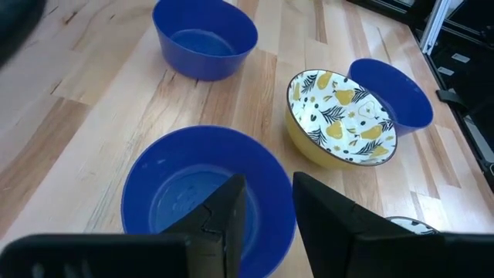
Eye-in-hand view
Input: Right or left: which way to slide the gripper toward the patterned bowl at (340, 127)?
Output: right
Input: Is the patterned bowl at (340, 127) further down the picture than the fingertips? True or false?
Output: false
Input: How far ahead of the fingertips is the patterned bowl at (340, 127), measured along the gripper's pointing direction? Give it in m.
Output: 0.192 m
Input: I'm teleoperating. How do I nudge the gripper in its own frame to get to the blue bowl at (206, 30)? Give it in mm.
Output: 70 mm left; 82 mm up; 279 mm forward
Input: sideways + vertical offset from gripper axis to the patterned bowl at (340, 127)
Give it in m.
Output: 0.100 m right; 0.031 m down
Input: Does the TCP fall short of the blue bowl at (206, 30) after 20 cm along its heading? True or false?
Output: true
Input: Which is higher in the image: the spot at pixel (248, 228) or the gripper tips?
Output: the gripper tips
